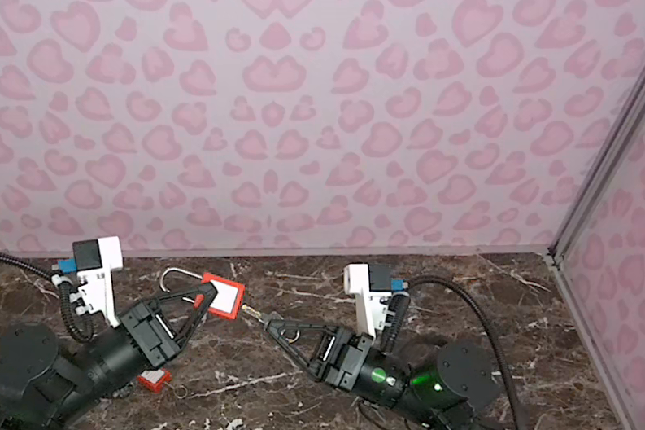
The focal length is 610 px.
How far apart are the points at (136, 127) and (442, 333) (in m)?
0.656
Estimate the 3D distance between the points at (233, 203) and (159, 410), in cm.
42.5
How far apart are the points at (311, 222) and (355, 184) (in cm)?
12.2
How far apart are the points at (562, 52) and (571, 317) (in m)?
0.475
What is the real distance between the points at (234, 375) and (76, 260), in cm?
50.2
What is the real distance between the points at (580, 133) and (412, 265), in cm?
36.6
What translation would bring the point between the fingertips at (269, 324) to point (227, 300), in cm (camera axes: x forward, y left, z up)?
-3.5, 4.6, 2.6
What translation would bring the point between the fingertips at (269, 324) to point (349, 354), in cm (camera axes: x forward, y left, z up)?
-4.9, -7.9, -2.9
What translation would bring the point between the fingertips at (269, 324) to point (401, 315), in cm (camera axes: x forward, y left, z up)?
-2.8, -13.7, 1.0
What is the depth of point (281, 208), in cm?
117.8
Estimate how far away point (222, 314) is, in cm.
62.9
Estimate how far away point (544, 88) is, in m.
0.998
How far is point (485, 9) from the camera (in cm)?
90.7
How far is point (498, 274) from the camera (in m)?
1.197
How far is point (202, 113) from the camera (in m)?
1.038
